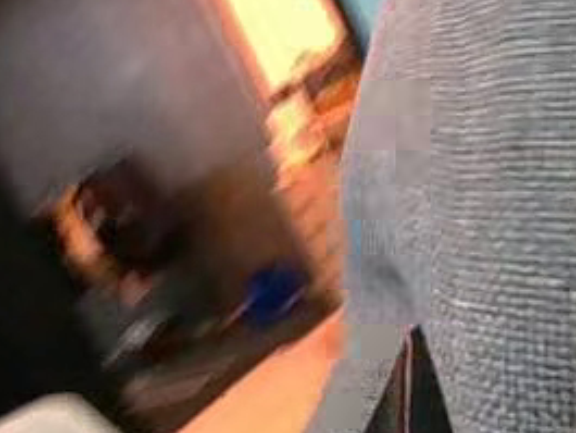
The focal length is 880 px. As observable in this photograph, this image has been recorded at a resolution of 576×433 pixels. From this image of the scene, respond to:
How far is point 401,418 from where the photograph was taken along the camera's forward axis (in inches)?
2.83

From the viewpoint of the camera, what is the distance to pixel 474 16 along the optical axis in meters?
0.077

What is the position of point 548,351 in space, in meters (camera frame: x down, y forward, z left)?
(0.010, 0.063, -0.019)

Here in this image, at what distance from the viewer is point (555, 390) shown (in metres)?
0.063

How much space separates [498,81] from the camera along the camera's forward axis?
7.2cm

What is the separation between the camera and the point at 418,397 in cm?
7.3

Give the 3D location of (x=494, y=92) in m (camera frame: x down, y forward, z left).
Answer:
(-0.010, 0.072, -0.017)

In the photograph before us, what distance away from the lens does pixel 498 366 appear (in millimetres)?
65

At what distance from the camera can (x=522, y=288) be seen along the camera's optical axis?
0.213 feet

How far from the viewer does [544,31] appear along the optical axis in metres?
0.071

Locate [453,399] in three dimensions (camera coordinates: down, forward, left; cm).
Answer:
(1.5, 6.9, -1.3)

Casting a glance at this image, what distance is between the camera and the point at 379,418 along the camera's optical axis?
0.074 m
